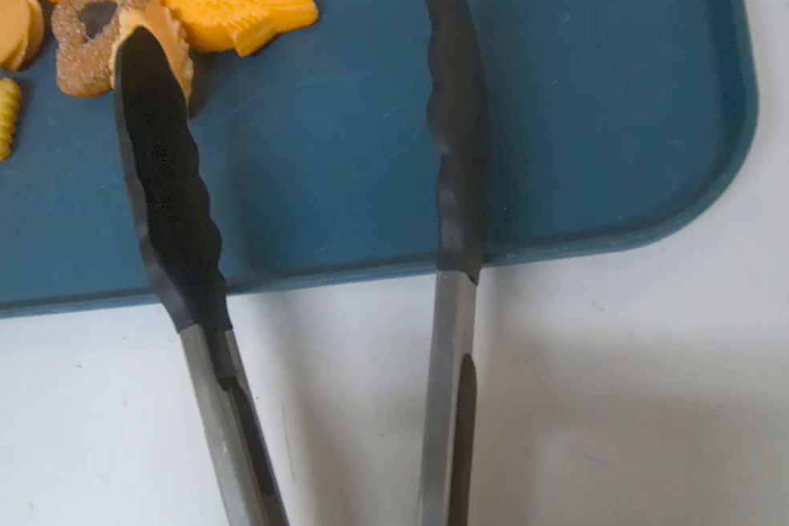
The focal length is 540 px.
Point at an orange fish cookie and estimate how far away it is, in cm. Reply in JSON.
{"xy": [237, 5], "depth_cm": 19.4}
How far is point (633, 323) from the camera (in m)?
0.144
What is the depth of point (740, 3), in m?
0.146
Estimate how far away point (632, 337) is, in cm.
14.3
